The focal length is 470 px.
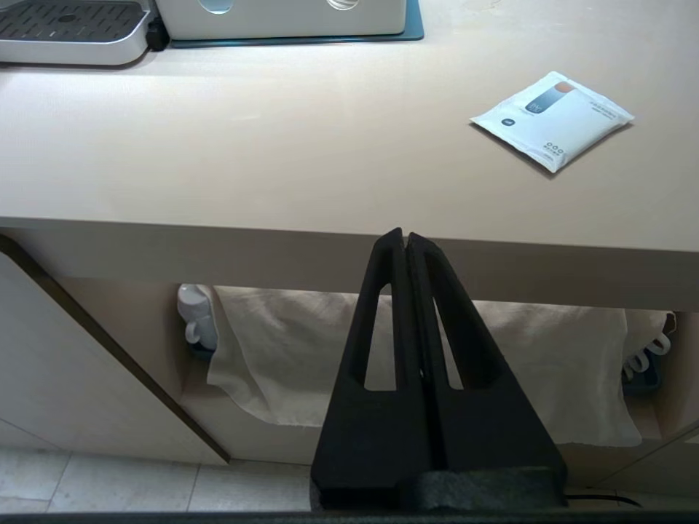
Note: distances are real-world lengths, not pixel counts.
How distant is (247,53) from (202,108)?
4.16 inches

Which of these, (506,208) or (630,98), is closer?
(506,208)

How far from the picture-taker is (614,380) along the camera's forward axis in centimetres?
69.8

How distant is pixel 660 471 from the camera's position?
873mm

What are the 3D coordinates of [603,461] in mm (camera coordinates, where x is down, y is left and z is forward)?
(375, -477, 854)

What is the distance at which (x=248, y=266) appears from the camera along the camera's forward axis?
0.430m

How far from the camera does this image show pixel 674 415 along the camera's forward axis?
70.8 cm

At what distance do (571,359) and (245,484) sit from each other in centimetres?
80.2

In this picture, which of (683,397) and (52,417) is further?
(52,417)

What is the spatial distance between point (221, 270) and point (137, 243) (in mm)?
75

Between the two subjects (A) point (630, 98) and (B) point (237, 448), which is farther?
(B) point (237, 448)

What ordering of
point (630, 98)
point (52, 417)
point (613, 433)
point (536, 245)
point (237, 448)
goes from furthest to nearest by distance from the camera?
point (237, 448) → point (52, 417) → point (613, 433) → point (630, 98) → point (536, 245)

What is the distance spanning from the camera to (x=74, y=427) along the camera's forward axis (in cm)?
95.0

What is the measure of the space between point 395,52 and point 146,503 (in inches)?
43.72

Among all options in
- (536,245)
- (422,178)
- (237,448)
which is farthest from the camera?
(237,448)

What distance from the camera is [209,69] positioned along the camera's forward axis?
1.722 ft

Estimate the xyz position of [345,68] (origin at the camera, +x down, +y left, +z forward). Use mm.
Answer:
(-213, 5, 514)

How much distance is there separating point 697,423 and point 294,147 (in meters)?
0.694

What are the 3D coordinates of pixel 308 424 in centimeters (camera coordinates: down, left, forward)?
(27.1, 6.9, 78.1)

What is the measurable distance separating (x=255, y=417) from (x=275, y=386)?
0.068 meters

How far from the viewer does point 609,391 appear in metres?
0.704

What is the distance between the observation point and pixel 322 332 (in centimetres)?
75.3

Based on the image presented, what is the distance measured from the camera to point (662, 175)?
399 millimetres
